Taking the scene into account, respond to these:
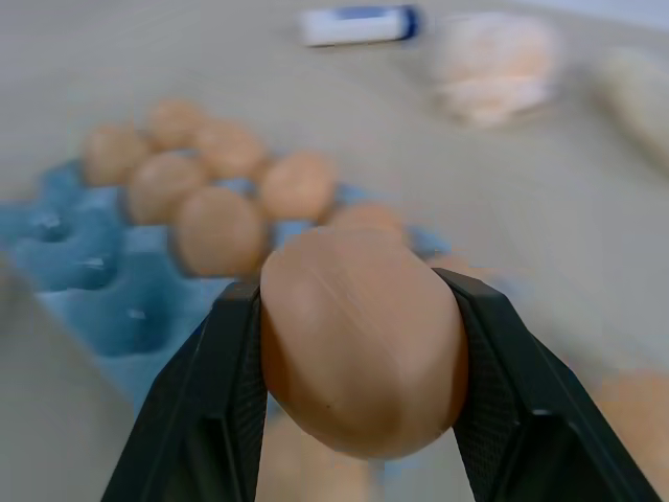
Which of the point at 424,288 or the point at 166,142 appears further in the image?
the point at 166,142

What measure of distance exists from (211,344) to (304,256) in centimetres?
2.5

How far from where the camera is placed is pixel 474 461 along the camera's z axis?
71 millimetres

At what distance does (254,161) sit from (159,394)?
216mm

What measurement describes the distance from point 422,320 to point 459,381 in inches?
0.49

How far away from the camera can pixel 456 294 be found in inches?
3.16

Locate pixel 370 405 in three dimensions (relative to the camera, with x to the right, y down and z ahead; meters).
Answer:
(0.007, 0.026, 0.069)

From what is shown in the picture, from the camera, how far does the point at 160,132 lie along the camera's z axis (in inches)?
10.78

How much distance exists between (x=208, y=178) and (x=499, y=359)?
0.213 m

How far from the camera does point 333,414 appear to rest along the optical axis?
71mm

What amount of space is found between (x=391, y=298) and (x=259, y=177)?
0.661ft

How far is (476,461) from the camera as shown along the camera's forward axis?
0.070m

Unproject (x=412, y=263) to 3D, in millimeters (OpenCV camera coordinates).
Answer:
(17, 3, 84)

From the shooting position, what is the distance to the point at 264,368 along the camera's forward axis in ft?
0.258

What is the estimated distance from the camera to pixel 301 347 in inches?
2.89

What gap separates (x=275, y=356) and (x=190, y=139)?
236 millimetres

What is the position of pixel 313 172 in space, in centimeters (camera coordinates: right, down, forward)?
(-0.9, -4.7, 24.7)

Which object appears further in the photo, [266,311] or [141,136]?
[141,136]

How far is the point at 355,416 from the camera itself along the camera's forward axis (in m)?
0.070

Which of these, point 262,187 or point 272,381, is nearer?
point 272,381

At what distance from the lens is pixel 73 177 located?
25.7cm
